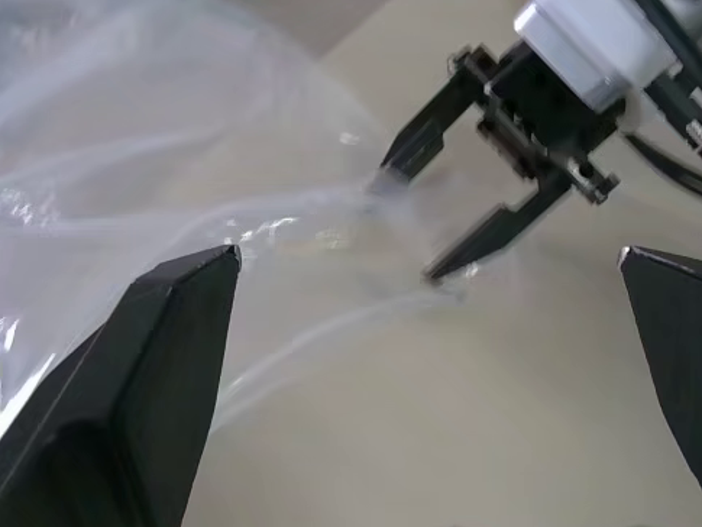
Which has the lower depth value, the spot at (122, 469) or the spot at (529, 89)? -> spot at (122, 469)
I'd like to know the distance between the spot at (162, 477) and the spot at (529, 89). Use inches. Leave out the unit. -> 7.6
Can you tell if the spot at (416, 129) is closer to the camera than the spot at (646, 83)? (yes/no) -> no
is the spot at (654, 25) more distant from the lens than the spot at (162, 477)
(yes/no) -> yes
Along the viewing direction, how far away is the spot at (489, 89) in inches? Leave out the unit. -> 8.8
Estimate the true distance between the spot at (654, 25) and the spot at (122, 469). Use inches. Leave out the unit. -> 7.2
